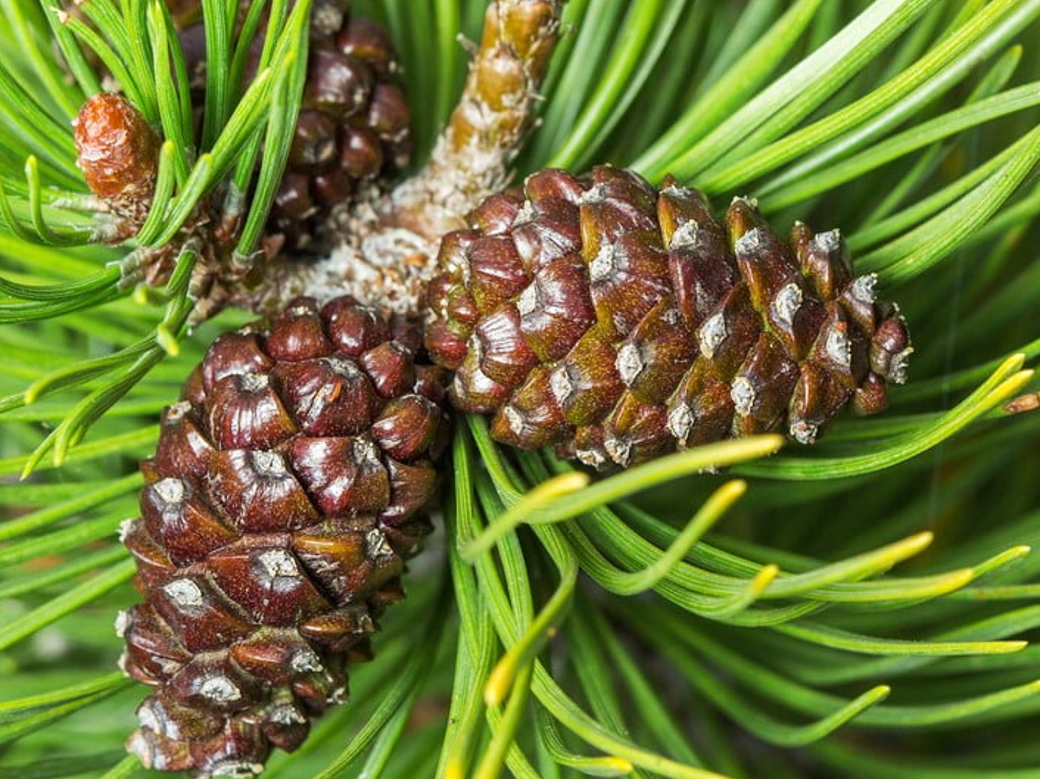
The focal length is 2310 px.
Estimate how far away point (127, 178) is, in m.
0.195
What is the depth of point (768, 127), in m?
0.208
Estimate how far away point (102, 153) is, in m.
0.193
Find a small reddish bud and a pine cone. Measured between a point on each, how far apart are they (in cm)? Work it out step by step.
Small reddish bud: at (115, 149), depth: about 19.3 cm
Pine cone: at (651, 320), depth: about 19.2 cm
Difference across the image: about 4.7 cm
Depth difference = 19.3 - 19.2 = 0.1 cm
Total distance = sqrt(difference across the image^2 + depth difference^2) = sqrt(4.7^2 + 0.1^2) = 4.7 cm
